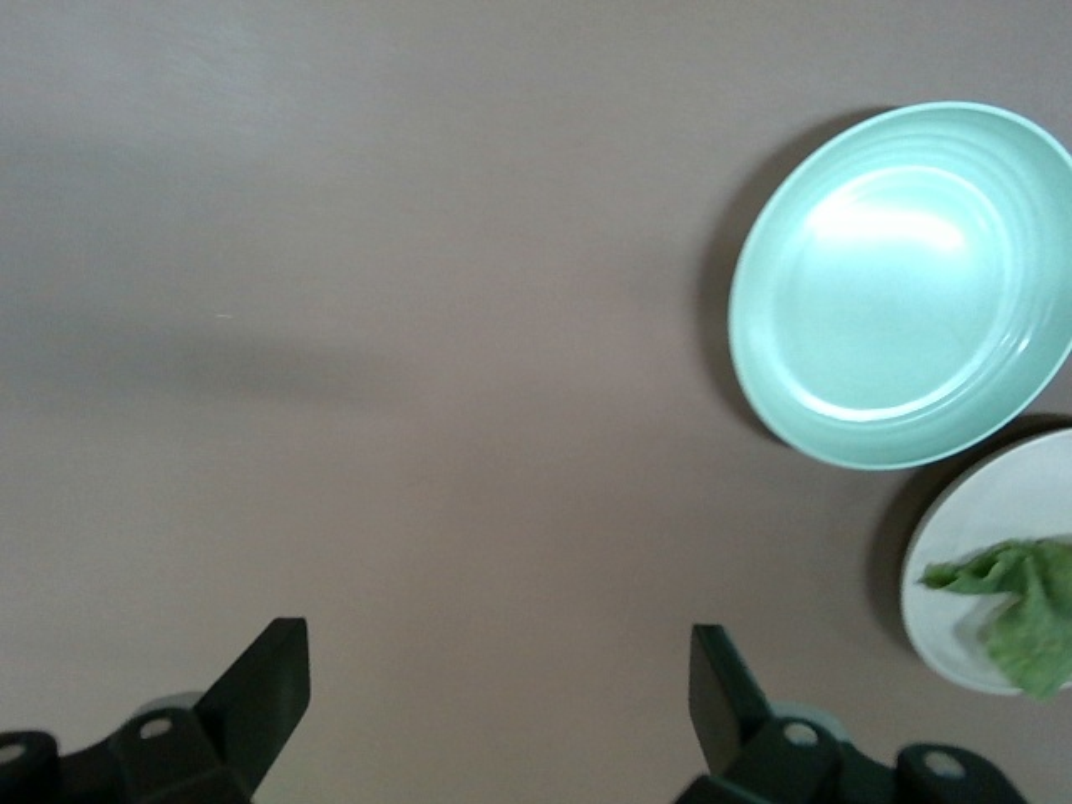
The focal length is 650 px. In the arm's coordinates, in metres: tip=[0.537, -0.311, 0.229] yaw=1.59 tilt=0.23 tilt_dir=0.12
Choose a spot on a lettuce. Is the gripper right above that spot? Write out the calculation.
Lettuce: at (1025, 605)
Going straight down, the gripper lands at: (512, 391)
Gap right in the picture ≈ 0.327 m
Gap up in the picture ≈ -0.147 m
Picture right, in the arm's axes = (cos(yaw), sin(yaw)) = (cos(1.59), sin(1.59)) = (-0.019, 1.000)
Picture up, in the arm's axes = (-sin(yaw), cos(yaw)) = (-1.000, -0.019)
Move = gap right × picture right + gap up × picture up = 0.327 × (-0.019, 1.000) + (-0.147) × (-1.000, -0.019) = (0.141, 0.330) m
New position = tip + move = (0.537, -0.311) + (0.141, 0.330) = (0.678, 0.019) m
Distance to move = √(0.141² + 0.330²) = 0.359 m
Lined up (within 0.02 m)? 0.359 ≥ 0.02, so no
